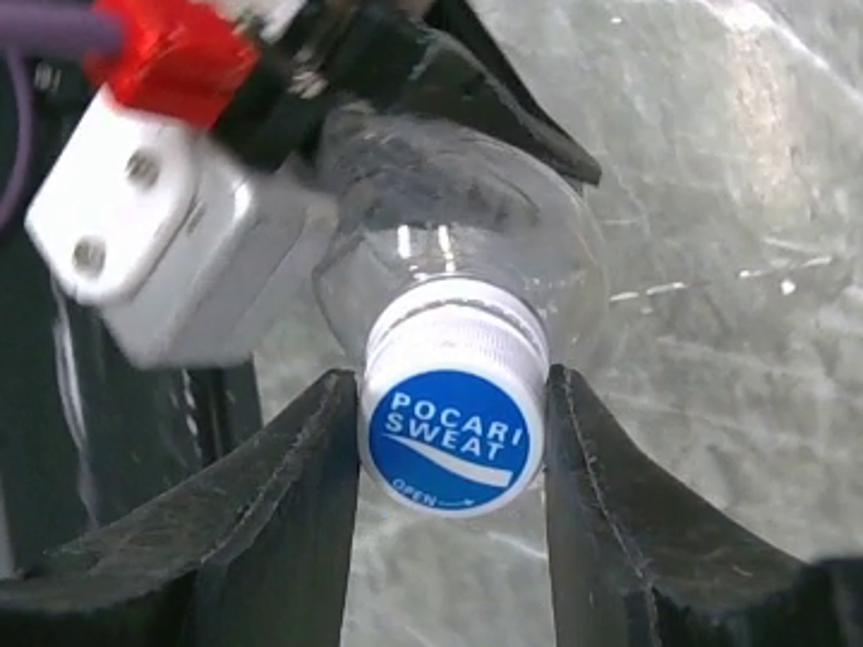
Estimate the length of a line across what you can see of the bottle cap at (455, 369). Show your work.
Real size ≈ 3.7 cm
Endpoints: (447, 513), (461, 281)
Size in pixels = √((461 − 447)² + (513 − 281)²) = 232 px
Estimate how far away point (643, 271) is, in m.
0.425
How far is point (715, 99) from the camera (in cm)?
42.0
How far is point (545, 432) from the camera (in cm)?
14.0
